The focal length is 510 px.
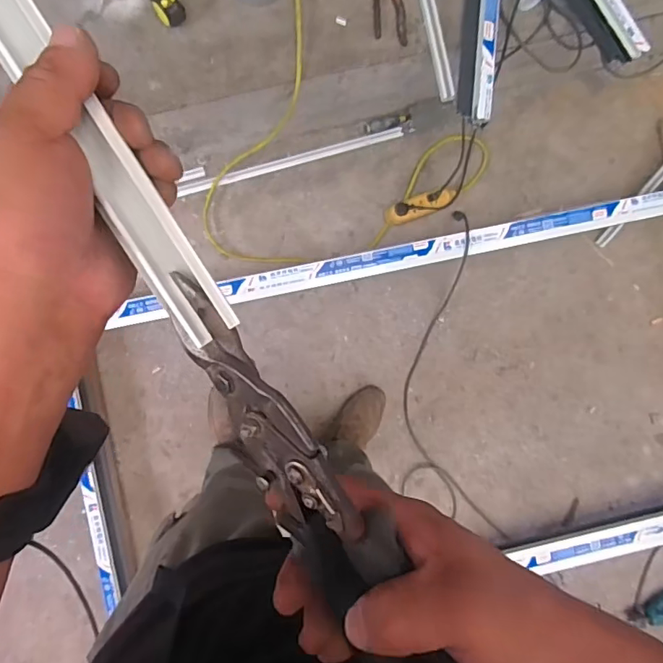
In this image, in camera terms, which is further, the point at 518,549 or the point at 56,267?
the point at 518,549

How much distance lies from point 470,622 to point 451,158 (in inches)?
45.01

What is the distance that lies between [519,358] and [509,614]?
3.679ft

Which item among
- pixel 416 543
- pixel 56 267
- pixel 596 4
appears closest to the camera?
pixel 56 267

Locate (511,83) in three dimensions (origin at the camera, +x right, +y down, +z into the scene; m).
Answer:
(0.421, -0.584, 1.179)

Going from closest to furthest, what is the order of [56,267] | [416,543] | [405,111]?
[56,267], [416,543], [405,111]

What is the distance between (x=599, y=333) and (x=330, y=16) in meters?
0.93

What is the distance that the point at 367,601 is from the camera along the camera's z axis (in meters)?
0.23

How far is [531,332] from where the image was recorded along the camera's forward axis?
1259 mm

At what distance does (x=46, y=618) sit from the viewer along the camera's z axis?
47.00 inches

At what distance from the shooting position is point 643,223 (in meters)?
1.20

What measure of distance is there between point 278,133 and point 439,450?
0.85 m

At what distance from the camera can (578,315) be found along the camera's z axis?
1.24 meters

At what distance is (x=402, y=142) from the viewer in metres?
1.23

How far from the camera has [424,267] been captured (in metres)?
1.21

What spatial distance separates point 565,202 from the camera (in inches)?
47.66

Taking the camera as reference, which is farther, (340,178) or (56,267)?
(340,178)

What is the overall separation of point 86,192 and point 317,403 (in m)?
1.07

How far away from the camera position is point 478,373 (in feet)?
4.19

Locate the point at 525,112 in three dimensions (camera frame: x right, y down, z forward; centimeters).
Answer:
(46.2, -52.4, 120.1)

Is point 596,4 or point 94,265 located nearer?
point 94,265

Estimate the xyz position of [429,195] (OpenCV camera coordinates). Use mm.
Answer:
(234, -327, 1206)

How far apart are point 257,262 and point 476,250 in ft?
1.69
